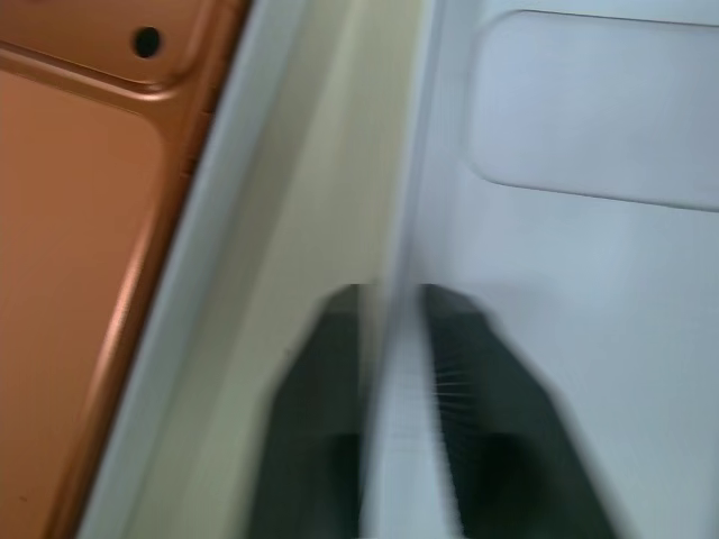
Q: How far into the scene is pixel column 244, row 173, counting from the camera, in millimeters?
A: 110
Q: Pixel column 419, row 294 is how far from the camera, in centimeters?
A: 9.5
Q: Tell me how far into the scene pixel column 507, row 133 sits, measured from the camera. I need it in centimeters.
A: 10.6
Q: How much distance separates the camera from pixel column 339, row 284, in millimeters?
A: 108
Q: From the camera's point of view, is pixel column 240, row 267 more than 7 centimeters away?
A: yes
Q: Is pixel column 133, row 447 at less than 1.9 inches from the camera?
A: no
